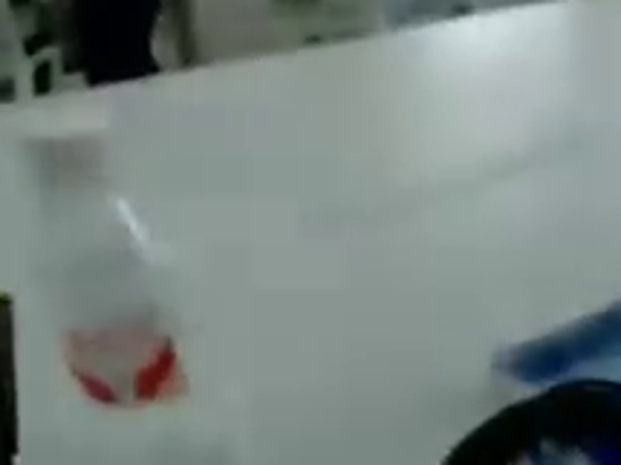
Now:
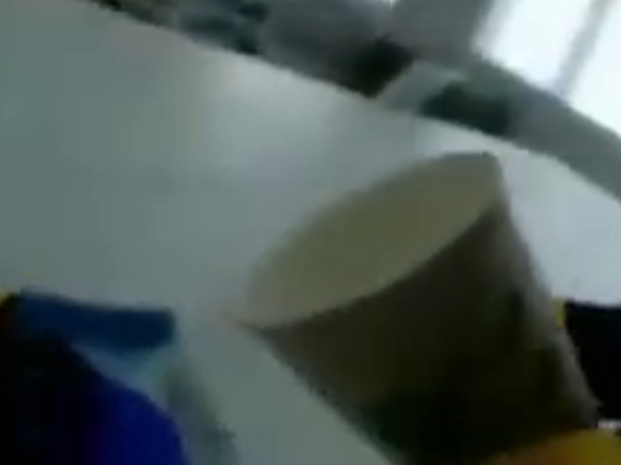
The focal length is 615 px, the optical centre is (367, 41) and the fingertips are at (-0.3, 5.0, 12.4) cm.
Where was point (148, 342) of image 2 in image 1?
out of view
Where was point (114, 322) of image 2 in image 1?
[603, 329]
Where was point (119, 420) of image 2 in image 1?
out of view
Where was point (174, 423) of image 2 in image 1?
out of view
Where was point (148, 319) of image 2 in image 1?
out of view
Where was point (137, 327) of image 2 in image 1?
out of view
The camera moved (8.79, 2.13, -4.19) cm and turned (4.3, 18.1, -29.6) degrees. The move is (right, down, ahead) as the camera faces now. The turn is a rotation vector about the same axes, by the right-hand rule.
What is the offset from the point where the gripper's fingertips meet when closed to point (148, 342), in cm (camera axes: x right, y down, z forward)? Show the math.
Same point in image 1: out of view, so can't triangulate
Depth by eye ≈ 31.7 cm
Right of the camera ≈ -13.0 cm
Down from the camera ≈ 17.9 cm
Offset = (right, down, depth) - fingertips = (-13.0, 17.9, 31.7) - (-0.3, 5.0, 12.4) = (-12.7, 12.9, 19.3) cm
If I closed now, would that point be between the fingertips? no
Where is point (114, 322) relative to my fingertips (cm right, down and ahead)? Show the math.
Same point in image 1: (603, 329)
Lens distortion: too large to triangulate
Depth by eye ≈ 31.0 cm
Right of the camera ≈ -14.8 cm
Down from the camera ≈ 16.4 cm
Offset = (right, down, depth) - fingertips = (-14.8, 16.4, 31.0) - (-0.3, 5.0, 12.4) = (-14.5, 11.4, 18.6) cm
If I closed now, would that point be between the fingertips? no
